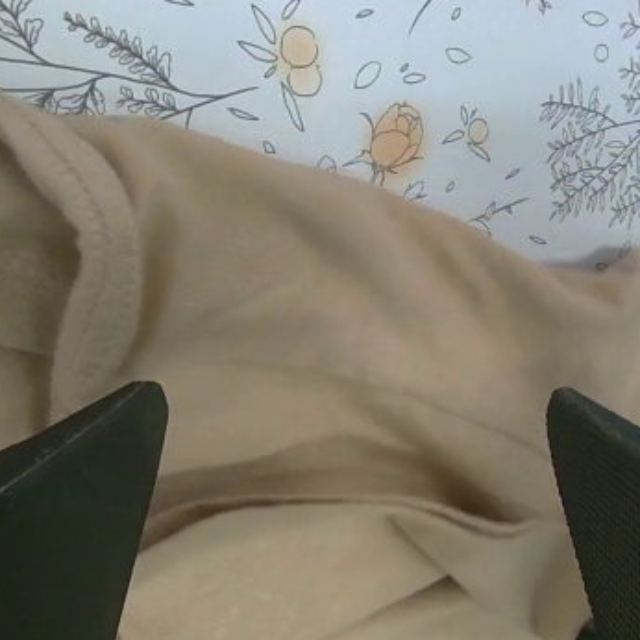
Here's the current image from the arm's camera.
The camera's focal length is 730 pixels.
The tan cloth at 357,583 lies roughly 0.107 m from the fingertips.
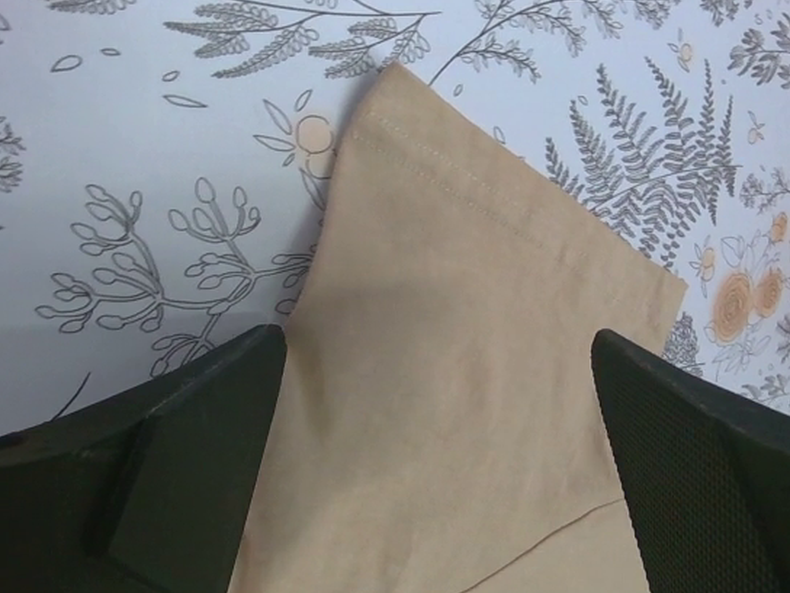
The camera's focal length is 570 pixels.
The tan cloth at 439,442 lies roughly 0.067 m from the fingertips.
